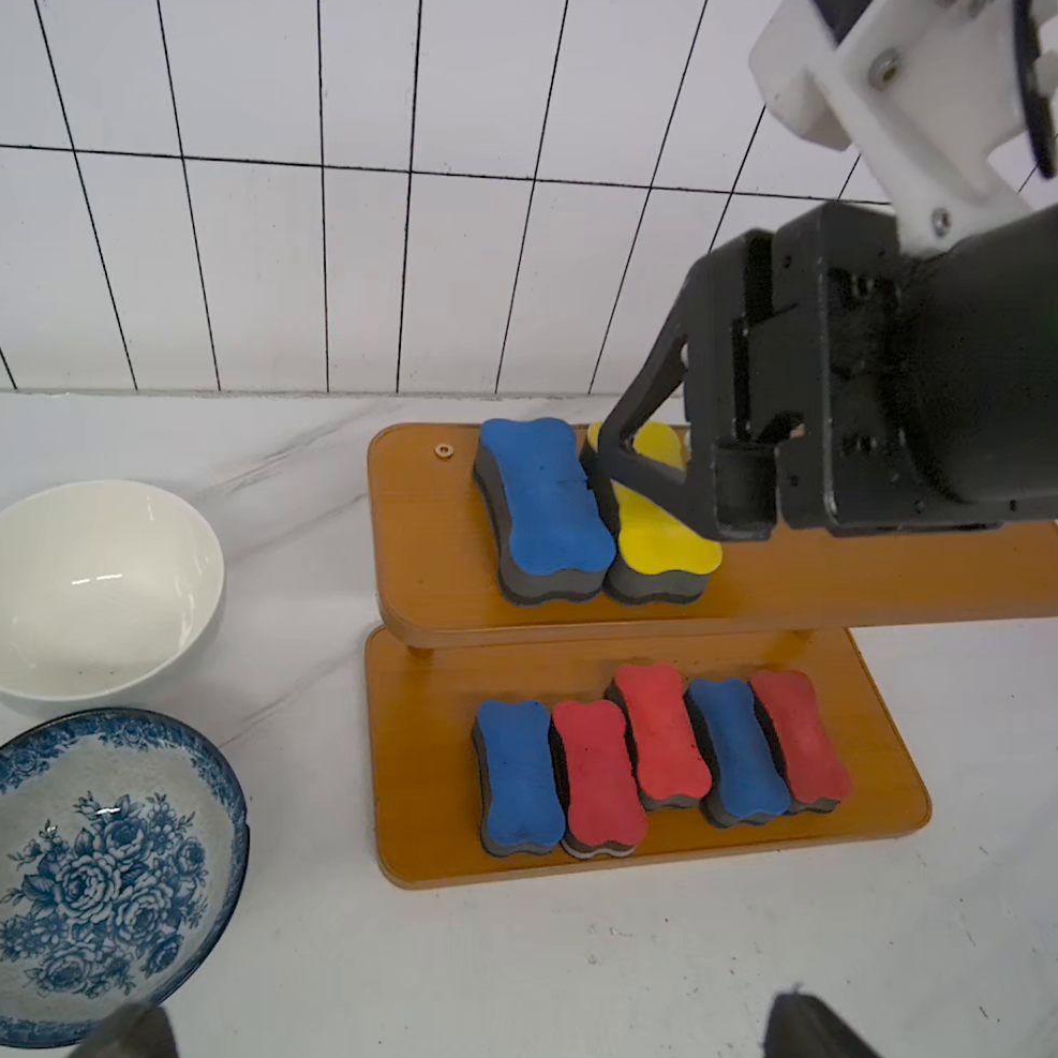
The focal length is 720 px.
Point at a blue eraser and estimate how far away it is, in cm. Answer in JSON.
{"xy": [516, 764], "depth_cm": 34.2}
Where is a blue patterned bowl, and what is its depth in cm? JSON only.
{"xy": [80, 863], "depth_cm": 31.1}
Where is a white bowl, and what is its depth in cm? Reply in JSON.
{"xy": [80, 595], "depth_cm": 37.5}
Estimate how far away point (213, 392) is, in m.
0.52
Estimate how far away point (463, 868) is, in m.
0.33
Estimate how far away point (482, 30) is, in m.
0.39
